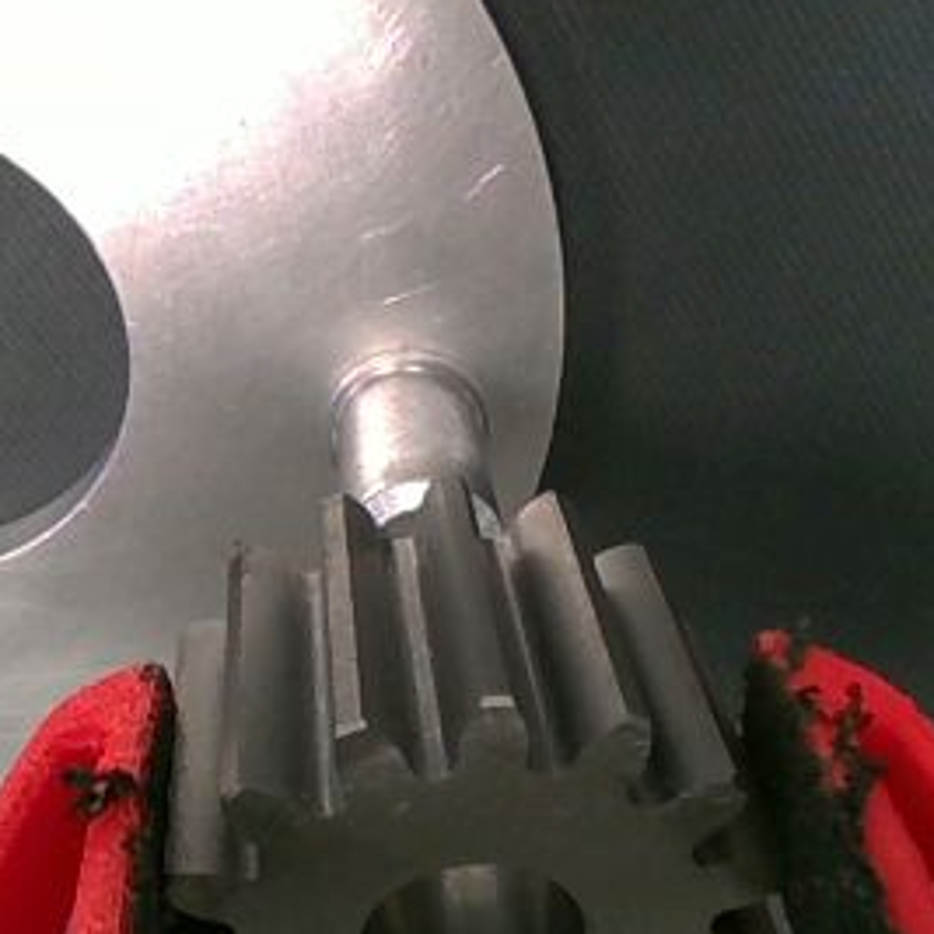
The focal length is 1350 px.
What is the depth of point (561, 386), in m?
0.14
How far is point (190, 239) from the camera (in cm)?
12.9
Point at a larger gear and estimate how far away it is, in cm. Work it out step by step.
Location: (463, 830)
Edge pixels: (177, 823), (739, 789)
Size in pixels = √((739 - 177)² + (823 - 789)²) = 563 px
True size ≈ 3.5 cm
Depth = focal length · true size / size in pixels = 1350 · 3.5 / 563 = 8.4 cm
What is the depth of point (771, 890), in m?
0.09
